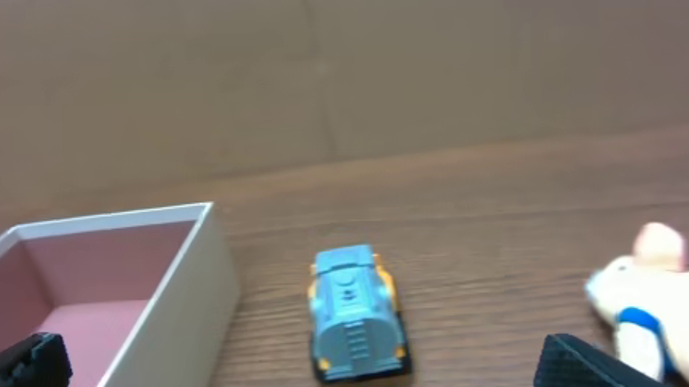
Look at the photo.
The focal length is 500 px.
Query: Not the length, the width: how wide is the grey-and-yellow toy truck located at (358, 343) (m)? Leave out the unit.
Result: 0.052
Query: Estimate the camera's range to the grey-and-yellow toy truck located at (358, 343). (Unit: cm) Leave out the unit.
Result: 28.6
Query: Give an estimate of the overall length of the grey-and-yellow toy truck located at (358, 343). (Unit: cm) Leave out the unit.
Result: 8.2
